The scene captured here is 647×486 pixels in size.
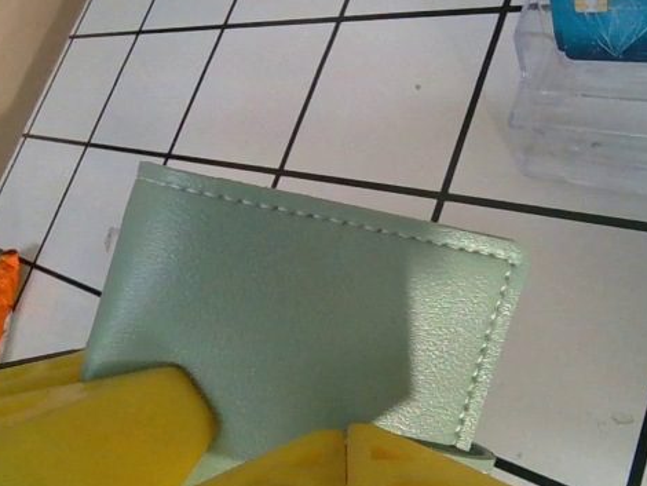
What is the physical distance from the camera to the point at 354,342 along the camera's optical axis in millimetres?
93

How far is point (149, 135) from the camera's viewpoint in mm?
382

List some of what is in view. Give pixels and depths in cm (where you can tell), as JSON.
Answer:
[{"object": "tabletop", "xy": [361, 102], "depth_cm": 29.1}, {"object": "holder", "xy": [306, 295], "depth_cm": 9.3}, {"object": "clear box", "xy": [622, 130]}]

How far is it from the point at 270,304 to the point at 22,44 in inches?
22.53

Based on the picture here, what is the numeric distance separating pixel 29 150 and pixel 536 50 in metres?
0.41

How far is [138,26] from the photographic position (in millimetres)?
442

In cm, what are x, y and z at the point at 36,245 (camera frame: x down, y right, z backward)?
(0.2, -21.5, -41.0)

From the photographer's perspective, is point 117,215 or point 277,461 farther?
point 117,215

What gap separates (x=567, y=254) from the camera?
0.21 m

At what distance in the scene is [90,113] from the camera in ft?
1.43

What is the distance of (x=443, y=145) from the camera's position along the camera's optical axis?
0.841 ft

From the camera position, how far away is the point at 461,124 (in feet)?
0.84

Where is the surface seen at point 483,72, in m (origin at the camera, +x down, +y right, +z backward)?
(-0.081, 0.076, -0.258)

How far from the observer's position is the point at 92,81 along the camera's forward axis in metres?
0.45

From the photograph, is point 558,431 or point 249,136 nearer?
point 558,431

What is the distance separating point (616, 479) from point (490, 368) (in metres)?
0.12

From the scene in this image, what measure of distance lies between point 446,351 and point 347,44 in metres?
0.26
